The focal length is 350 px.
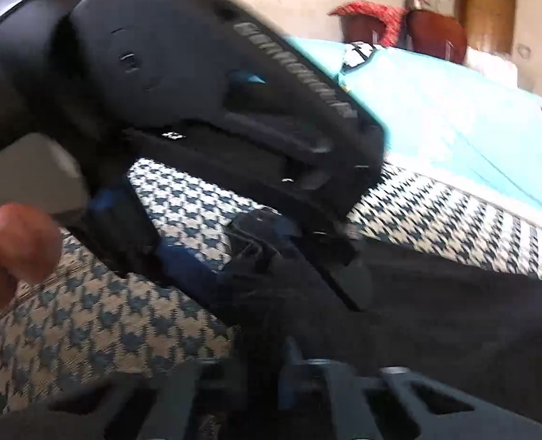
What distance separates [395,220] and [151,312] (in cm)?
20.8

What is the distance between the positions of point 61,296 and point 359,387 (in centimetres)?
17.4

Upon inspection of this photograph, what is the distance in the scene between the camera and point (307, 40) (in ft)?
1.744

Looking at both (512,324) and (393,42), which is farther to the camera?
(393,42)

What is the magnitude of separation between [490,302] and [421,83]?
35.2 cm

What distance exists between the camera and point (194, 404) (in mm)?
68

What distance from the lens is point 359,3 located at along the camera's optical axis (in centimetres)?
142.1

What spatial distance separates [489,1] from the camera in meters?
3.004

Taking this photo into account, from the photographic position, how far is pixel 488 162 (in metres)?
0.399

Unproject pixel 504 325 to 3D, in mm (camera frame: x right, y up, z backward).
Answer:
(145, -60, -176)

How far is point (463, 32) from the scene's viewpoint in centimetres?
117.9

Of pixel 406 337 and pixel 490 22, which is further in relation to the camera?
pixel 490 22

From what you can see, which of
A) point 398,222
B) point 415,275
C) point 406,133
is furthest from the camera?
point 406,133

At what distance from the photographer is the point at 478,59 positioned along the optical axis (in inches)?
59.56

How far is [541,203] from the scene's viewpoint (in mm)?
360

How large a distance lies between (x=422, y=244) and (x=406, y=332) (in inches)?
4.05

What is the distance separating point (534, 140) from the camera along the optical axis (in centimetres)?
36.0

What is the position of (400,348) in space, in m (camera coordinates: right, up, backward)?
(0.066, -0.063, -0.160)

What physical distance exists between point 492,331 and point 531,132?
33.8cm

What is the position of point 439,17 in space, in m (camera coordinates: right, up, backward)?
(0.716, 0.891, -1.210)

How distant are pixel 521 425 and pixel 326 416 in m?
0.044

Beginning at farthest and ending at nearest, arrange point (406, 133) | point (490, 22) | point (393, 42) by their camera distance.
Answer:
point (490, 22), point (393, 42), point (406, 133)

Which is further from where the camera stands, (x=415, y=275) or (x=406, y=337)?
(x=415, y=275)
